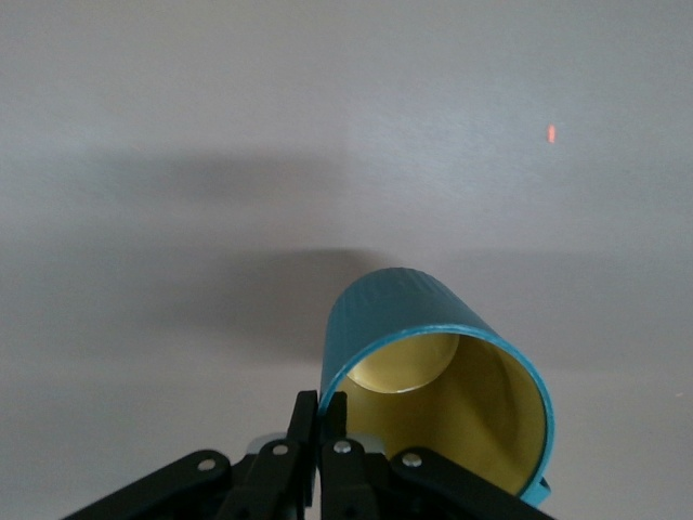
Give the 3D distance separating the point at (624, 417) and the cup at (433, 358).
21.5 cm.

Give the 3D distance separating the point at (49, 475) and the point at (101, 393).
8.9 cm.

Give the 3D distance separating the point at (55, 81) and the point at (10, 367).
21.3 cm.

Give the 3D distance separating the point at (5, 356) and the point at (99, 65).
22.5 cm.

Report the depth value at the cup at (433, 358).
22.4 cm.

